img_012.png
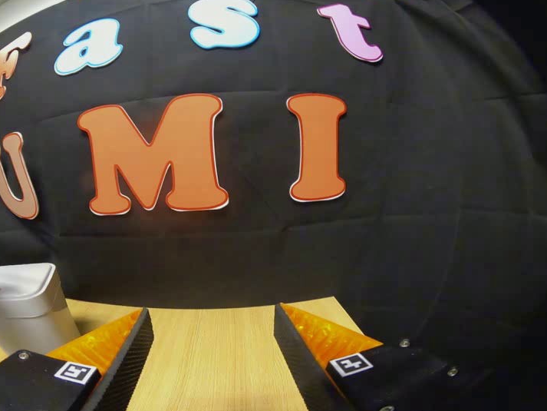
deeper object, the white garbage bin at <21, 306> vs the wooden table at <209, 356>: wooden table
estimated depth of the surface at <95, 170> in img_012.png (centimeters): 50.5
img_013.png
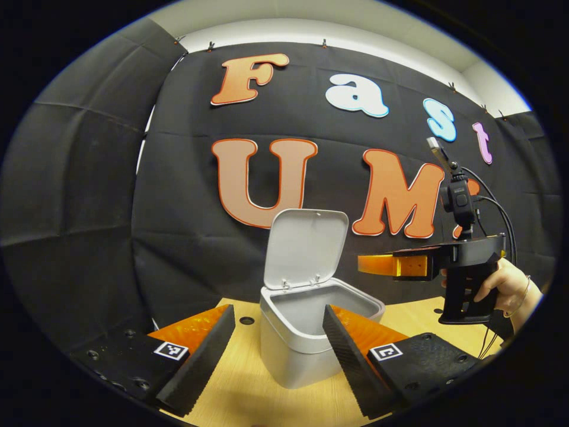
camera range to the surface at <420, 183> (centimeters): 57.2
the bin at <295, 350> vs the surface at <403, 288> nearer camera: bin at <295, 350>
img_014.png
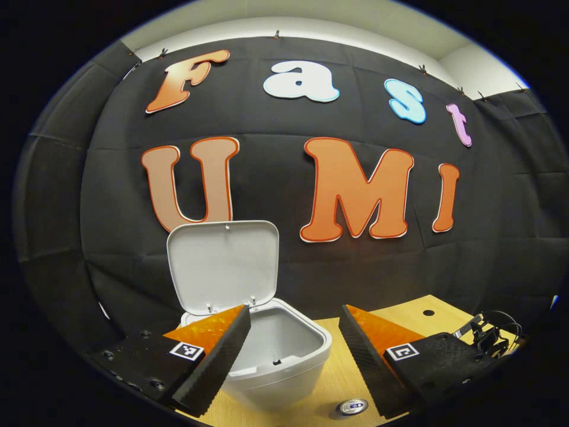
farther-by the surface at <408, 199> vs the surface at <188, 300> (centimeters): 25.1
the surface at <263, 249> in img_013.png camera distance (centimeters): 68.6
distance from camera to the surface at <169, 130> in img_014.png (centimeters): 47.0
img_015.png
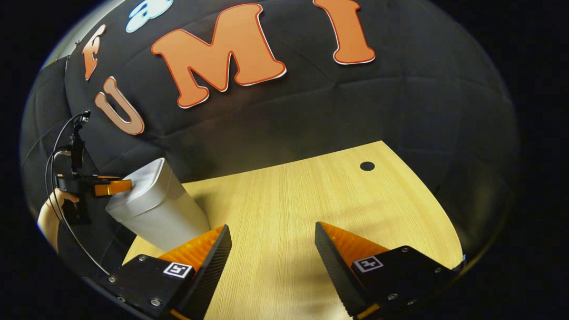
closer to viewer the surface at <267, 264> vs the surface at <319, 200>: surface at <267, 264>
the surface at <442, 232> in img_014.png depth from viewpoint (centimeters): 59.1
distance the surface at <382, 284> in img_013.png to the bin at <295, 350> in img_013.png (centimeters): 59.6
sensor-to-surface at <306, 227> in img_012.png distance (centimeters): 70.3
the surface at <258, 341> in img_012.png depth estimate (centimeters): 56.2
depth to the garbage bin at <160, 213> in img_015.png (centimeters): 31.4
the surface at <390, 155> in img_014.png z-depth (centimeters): 51.6
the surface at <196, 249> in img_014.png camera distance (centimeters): 29.8
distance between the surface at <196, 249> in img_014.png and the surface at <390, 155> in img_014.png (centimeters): 60.6
